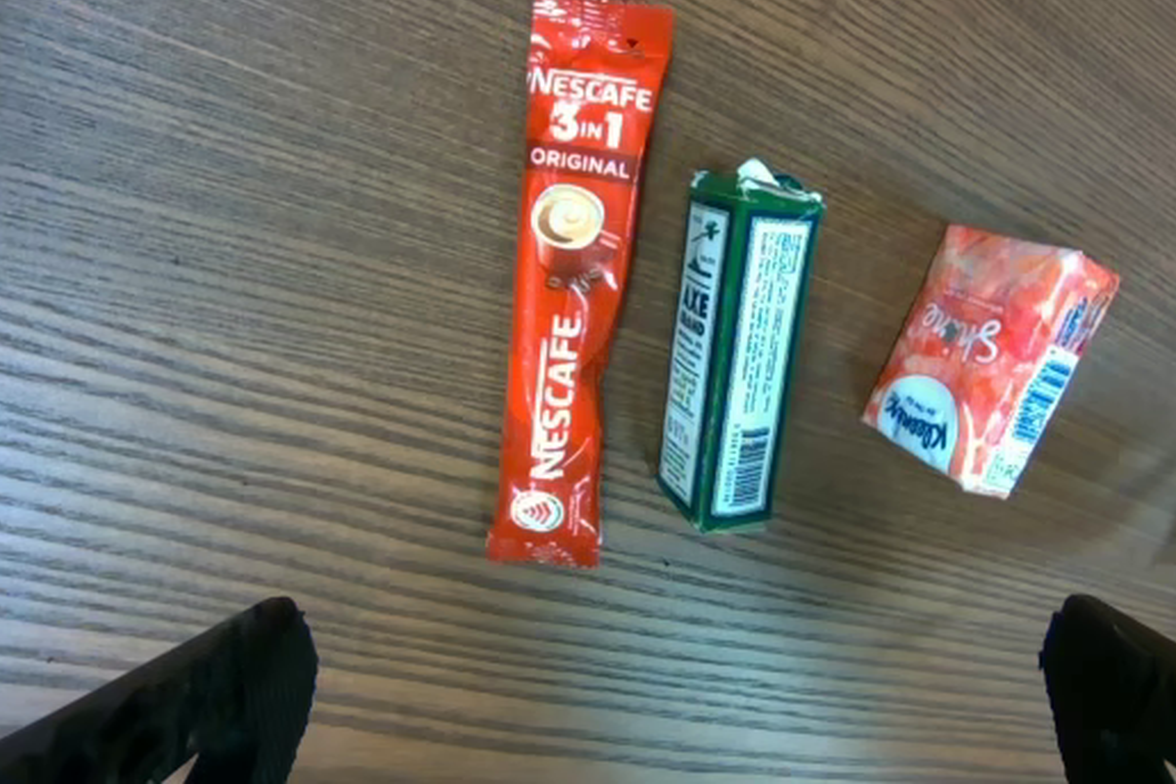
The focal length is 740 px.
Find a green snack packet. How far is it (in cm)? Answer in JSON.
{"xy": [755, 215], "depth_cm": 18.3}
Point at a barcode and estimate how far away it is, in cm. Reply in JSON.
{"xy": [750, 463], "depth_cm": 20.9}
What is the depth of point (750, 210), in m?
0.182
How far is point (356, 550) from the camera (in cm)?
21.2
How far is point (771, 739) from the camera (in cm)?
30.1
